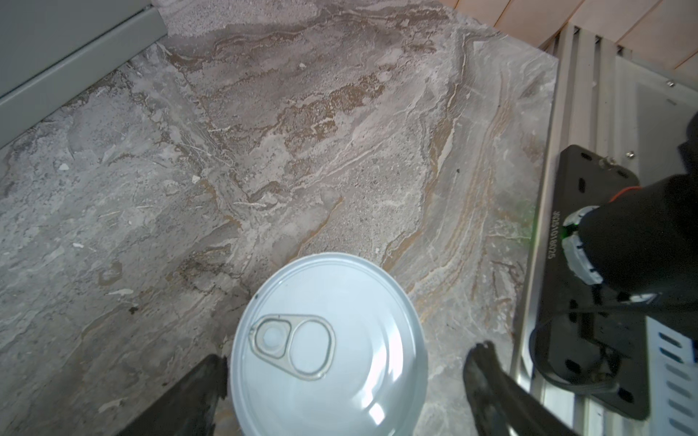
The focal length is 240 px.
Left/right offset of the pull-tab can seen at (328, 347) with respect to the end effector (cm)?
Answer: left by 0.4
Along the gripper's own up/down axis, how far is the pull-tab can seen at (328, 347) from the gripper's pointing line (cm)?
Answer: up by 0.4
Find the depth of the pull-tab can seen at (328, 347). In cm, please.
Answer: 9.6
